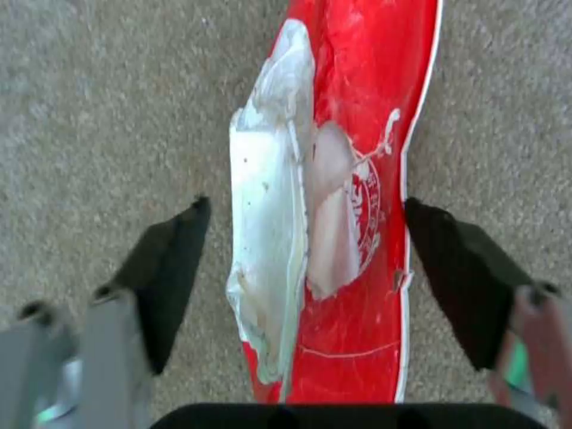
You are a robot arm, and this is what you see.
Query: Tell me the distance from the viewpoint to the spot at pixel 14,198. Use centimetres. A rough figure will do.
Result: About 15cm
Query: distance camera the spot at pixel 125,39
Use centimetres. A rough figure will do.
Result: About 14cm
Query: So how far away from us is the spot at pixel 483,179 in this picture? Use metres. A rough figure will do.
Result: About 0.14m
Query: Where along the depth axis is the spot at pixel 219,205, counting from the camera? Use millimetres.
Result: About 143mm
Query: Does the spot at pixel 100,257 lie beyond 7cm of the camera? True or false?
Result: True
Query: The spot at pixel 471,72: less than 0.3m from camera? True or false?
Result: True
